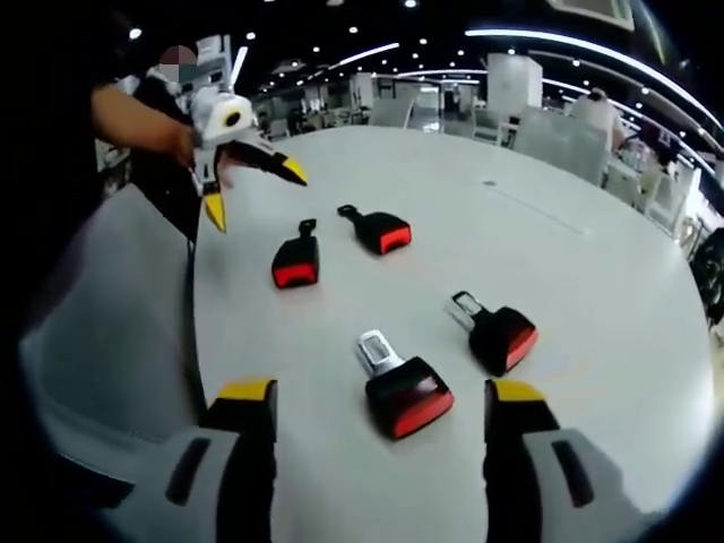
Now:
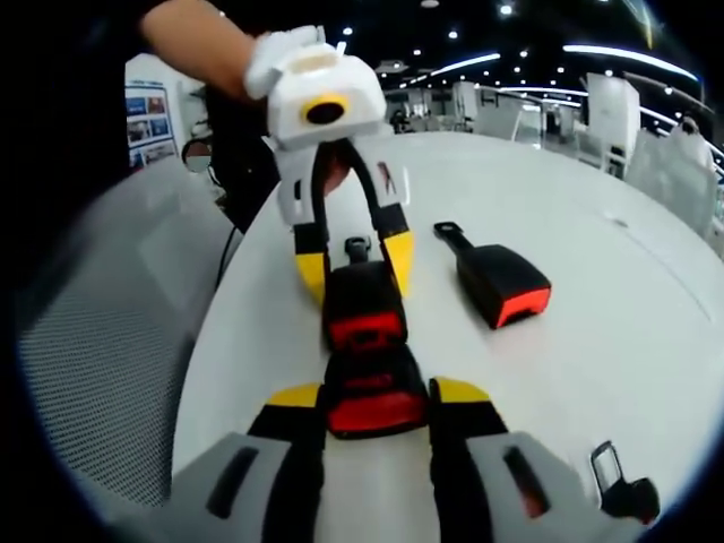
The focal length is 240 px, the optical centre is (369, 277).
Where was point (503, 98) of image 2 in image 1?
[401, 84]
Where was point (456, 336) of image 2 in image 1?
[359, 263]
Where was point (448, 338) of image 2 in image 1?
[355, 265]
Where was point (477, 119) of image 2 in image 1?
[373, 107]
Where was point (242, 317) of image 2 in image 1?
[223, 290]
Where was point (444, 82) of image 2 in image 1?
[341, 74]
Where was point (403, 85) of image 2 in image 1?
[300, 82]
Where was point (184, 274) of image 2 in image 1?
[163, 276]
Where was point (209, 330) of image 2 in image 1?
[200, 307]
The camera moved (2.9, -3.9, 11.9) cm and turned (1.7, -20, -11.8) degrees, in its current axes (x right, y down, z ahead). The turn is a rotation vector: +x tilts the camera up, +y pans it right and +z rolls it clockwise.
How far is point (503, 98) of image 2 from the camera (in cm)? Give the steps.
In image 1: (401, 84)
Lens distortion: too large to triangulate
Depth by eye ≈ 383.4 cm
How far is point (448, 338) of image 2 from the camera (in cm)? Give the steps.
In image 1: (355, 265)
Lens distortion: small
Corrected for the turn = (355, 265) rotated by (-1.7, 20, 11.8) degrees = (442, 278)
Shift in y = 278 − 338 = -60 px
Pixels from centre = 278 − 277 = 1 px
Depth = (focal length × move down − pixels from centre × move ahead) ÷ shift = (240 × (-3.9) − 1 × 11.9) ÷ (-60) = (-936 − 11.9) ÷ (-60) = -947.9 ÷ (-60) = 15.8 cm
